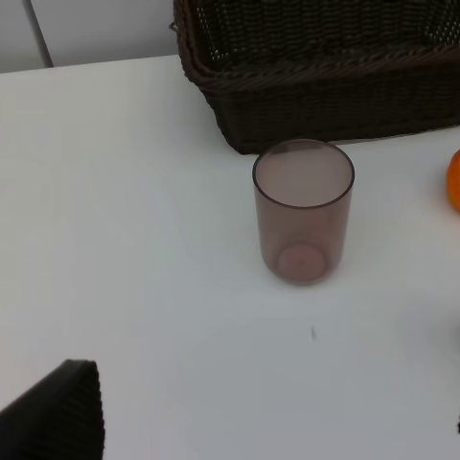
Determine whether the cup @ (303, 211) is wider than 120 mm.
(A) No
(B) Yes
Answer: (A)
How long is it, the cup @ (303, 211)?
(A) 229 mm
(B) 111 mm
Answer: (B)
